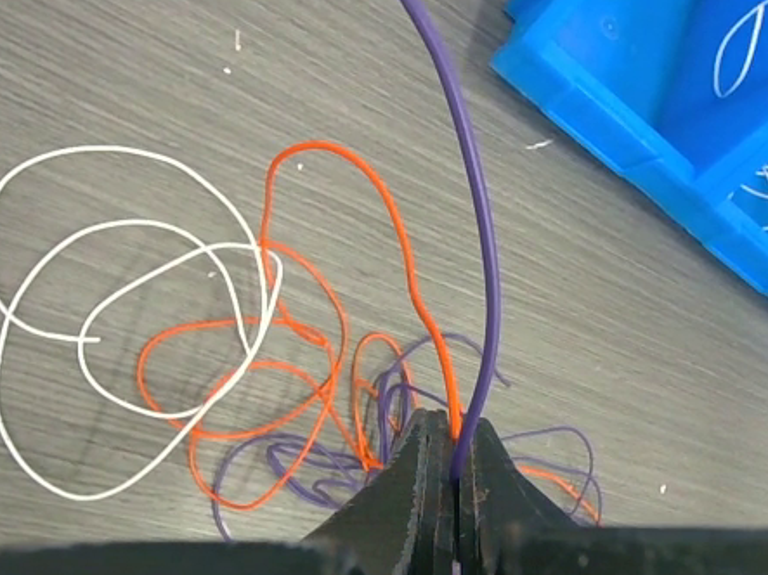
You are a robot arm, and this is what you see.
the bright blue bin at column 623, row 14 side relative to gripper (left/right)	Right
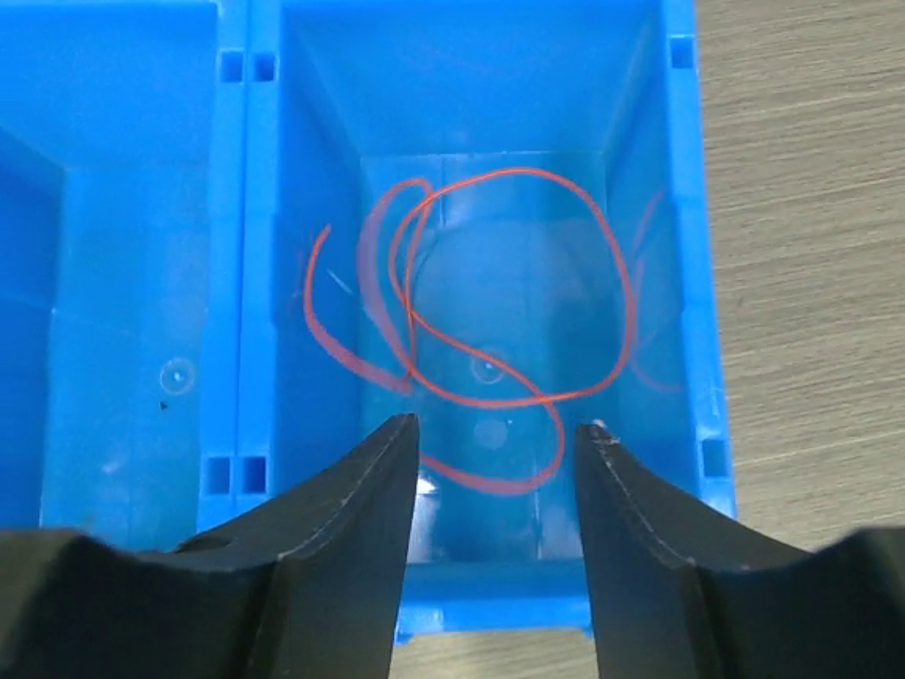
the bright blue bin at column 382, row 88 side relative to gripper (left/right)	Left
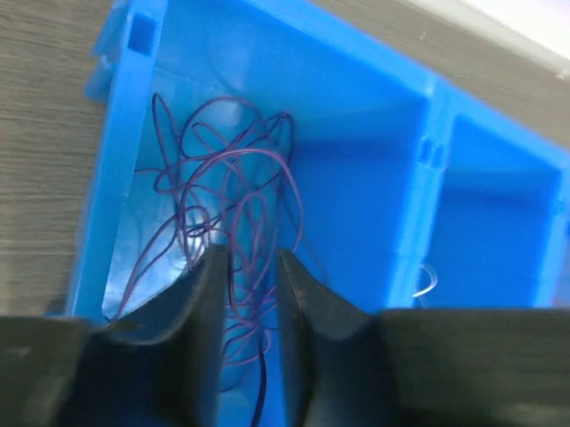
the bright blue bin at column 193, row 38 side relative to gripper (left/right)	Left
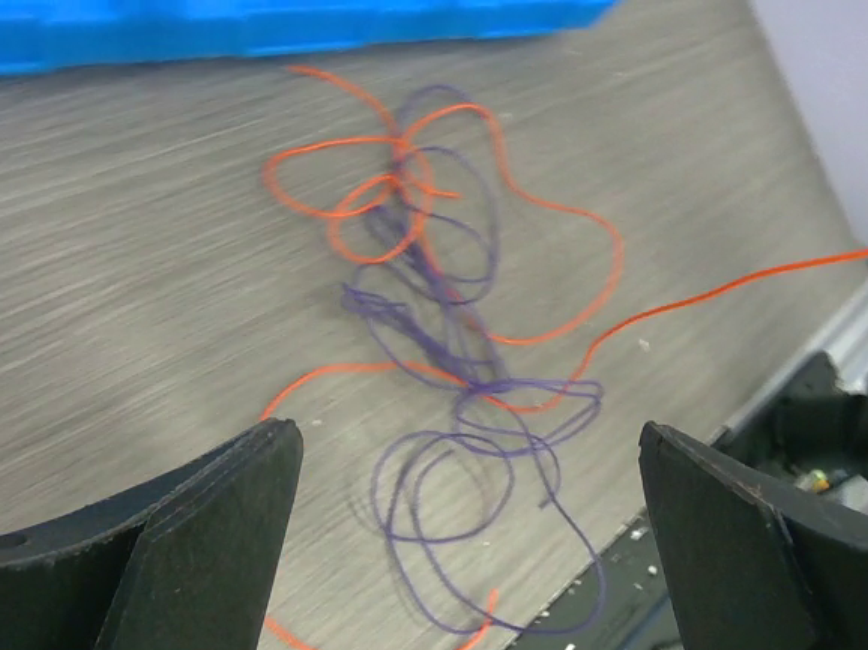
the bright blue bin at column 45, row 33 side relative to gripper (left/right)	Left
